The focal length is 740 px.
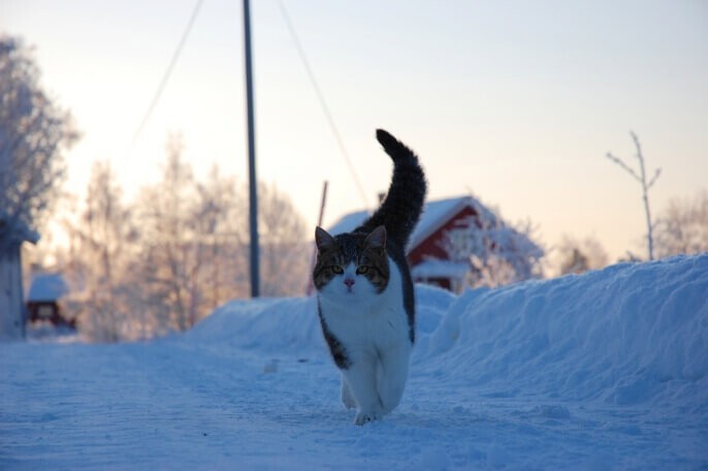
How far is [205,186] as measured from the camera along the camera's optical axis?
34.3m

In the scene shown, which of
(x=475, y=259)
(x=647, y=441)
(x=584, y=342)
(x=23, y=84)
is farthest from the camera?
(x=23, y=84)

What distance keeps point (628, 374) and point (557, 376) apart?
69cm

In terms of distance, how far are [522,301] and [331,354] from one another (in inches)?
123

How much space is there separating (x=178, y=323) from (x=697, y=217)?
24486 millimetres

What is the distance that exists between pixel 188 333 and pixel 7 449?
45.8 feet

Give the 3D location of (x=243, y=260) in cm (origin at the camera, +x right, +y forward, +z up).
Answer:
(-545, 3619, -124)

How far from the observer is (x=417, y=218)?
6305mm

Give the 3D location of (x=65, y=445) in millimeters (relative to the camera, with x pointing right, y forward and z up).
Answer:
(-1471, 3760, -1071)

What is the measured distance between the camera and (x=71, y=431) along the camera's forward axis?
13.9 ft

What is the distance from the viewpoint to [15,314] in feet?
76.9

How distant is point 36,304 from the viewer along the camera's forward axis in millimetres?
62406

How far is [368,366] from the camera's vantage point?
4676 millimetres

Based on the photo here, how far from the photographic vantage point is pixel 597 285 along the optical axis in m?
6.50

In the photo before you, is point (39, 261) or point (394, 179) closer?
point (394, 179)

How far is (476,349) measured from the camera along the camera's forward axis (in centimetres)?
747

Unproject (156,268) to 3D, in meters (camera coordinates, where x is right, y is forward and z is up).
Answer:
(-8.86, 33.06, -1.46)

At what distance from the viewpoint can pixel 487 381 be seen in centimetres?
659

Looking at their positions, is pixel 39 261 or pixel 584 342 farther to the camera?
pixel 39 261

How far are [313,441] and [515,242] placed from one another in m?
17.7

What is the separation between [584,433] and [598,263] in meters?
44.5

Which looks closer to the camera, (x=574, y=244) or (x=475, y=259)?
(x=475, y=259)

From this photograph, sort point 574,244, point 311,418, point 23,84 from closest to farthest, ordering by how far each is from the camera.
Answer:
point 311,418 < point 23,84 < point 574,244
